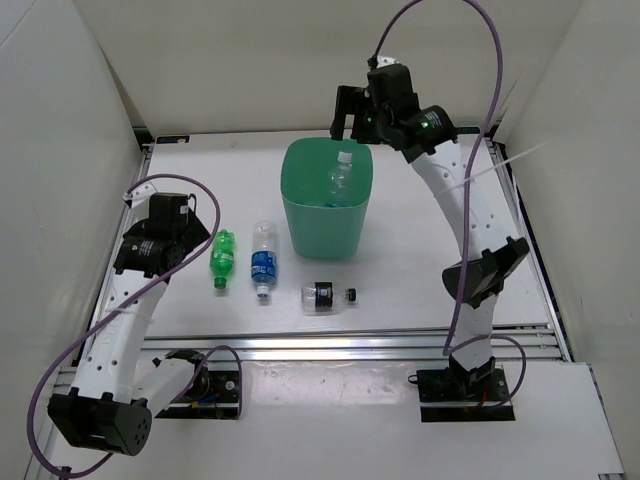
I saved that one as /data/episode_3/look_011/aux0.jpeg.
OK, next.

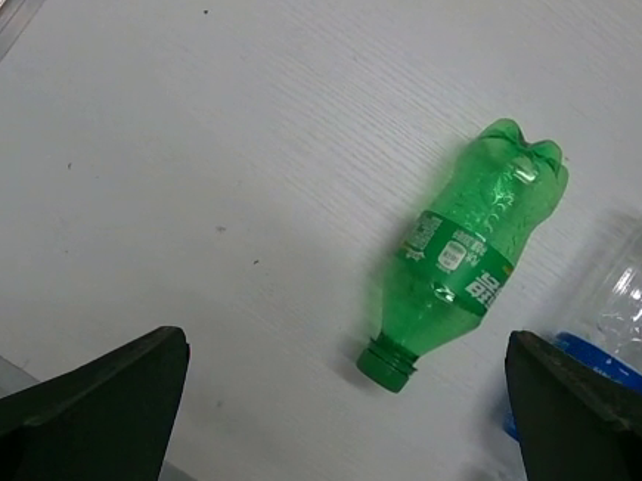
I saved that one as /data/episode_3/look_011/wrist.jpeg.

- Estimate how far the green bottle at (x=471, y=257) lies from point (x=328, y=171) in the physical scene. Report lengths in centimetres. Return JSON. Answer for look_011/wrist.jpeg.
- {"result_cm": 10.4}
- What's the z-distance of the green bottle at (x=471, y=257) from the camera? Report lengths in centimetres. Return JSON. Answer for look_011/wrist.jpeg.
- {"result_cm": 29.4}
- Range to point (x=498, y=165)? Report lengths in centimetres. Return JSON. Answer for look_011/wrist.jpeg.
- {"result_cm": 30.4}
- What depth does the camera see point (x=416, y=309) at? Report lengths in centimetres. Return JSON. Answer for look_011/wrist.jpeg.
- {"result_cm": 30.6}
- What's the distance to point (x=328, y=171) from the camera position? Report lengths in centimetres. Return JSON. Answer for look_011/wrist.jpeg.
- {"result_cm": 34.9}
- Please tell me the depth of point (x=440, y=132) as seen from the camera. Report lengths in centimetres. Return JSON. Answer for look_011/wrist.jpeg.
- {"result_cm": 35.2}
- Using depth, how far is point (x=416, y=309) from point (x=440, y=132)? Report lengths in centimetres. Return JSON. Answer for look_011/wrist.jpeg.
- {"result_cm": 11.4}
